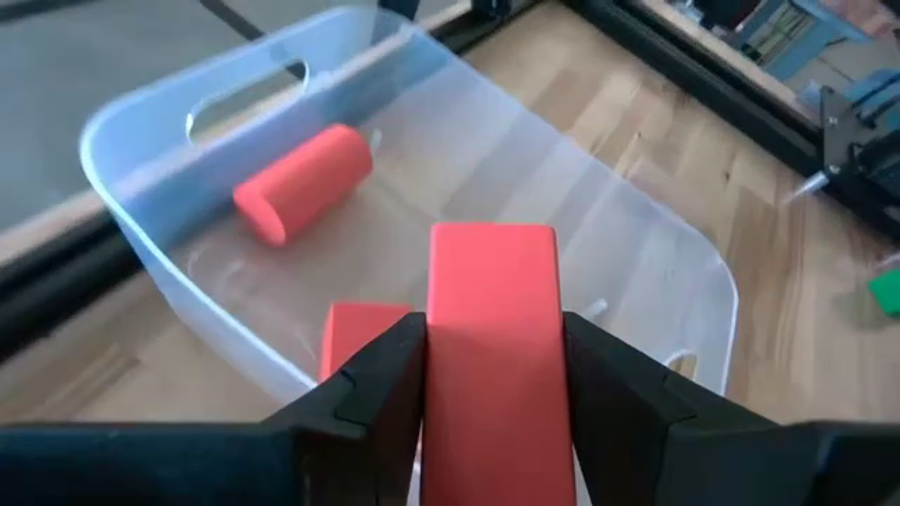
Where in 3D space is the red bar, relative to the camera? Use the camera axes x right, y down, z forward and give the answer in millimeters.
(8, 15, 96)

I need the 3D location of the cylinder in the camera's coordinate frame (x right, y down, z forward). What is it in millimeters?
(-65, -33, 197)

